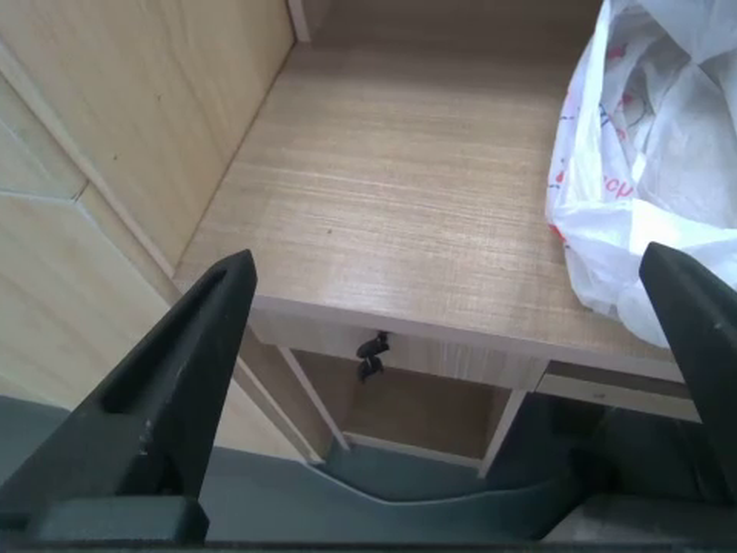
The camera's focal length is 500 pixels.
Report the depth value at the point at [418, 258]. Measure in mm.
404 mm
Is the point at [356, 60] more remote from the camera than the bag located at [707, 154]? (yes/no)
Yes
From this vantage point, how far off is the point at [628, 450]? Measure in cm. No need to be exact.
94 cm
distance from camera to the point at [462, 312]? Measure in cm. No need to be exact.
38 cm
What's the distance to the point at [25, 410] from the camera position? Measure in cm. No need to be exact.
115 cm
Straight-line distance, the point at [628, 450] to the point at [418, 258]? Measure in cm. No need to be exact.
79 cm
